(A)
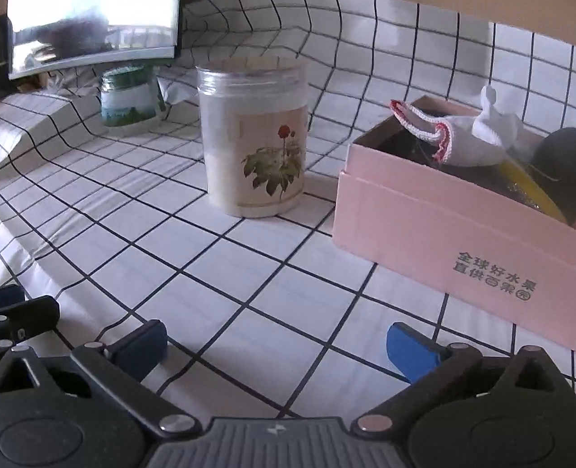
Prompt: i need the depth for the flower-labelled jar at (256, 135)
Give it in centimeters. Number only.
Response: 19.8

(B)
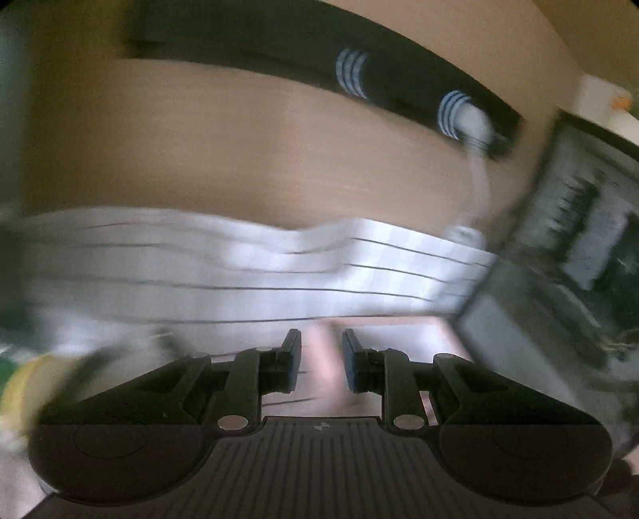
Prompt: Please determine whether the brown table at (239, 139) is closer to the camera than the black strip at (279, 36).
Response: No.

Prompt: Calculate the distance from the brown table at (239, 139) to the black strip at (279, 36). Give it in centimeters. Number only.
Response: 11.1

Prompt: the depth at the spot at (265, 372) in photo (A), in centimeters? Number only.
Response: 13.9

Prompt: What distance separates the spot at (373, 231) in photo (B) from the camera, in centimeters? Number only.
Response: 37.7

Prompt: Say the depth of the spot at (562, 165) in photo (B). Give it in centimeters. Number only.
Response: 28.2

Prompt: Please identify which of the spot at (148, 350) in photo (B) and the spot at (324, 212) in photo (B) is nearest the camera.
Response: spot at (148, 350) in photo (B)

